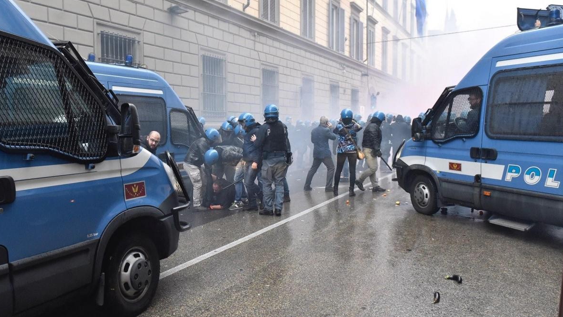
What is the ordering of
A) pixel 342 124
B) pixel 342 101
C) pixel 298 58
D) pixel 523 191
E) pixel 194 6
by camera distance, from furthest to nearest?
pixel 342 101 > pixel 298 58 > pixel 194 6 > pixel 342 124 > pixel 523 191

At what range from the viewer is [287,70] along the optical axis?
1966 centimetres

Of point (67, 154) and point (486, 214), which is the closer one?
point (67, 154)

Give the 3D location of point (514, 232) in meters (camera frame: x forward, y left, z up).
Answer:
(6.32, -3.28, -1.05)

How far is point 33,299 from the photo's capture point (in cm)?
250

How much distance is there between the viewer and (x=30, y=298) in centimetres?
248

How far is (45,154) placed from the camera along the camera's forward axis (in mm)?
2599

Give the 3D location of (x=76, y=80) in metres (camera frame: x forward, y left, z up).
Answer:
(2.98, 1.50, 0.57)

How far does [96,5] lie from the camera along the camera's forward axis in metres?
10.3

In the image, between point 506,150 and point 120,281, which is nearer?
point 120,281

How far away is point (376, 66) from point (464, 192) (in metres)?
30.0

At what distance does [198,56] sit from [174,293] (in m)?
10.9

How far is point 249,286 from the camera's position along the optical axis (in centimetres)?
407

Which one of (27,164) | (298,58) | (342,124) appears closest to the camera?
(27,164)

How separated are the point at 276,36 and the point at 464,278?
51.3ft

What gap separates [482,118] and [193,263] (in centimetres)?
439

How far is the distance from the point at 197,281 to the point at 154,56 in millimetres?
9273

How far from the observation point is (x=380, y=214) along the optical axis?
7.61m

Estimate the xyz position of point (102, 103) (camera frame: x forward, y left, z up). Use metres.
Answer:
(3.14, 1.37, 0.42)

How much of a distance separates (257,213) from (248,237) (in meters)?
1.88

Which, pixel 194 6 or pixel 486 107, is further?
pixel 194 6

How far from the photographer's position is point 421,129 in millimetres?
7138

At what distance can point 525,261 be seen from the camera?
5026mm
